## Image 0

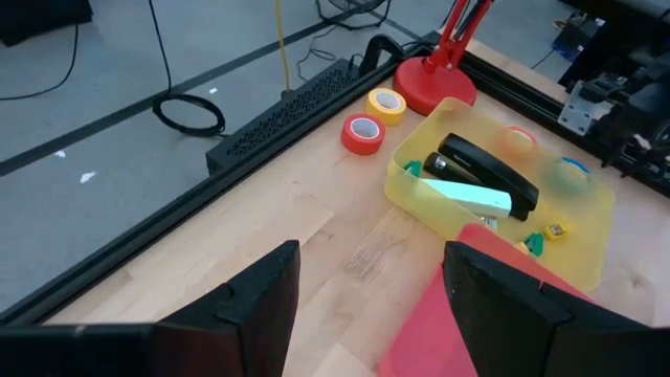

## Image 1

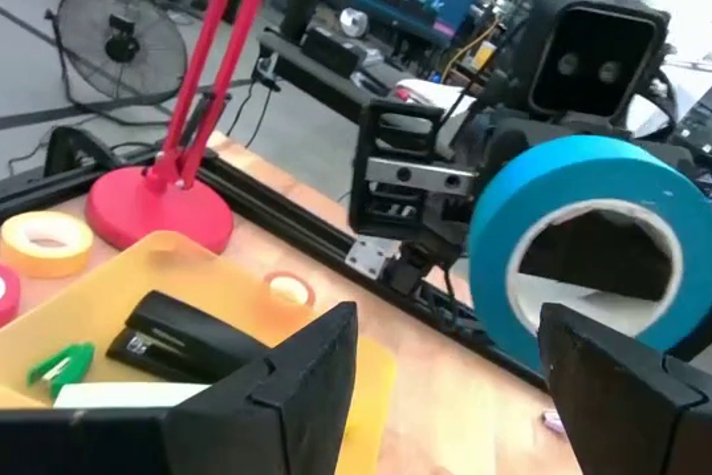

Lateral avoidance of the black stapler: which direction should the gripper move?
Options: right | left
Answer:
right
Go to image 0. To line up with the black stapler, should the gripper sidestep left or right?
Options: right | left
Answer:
right
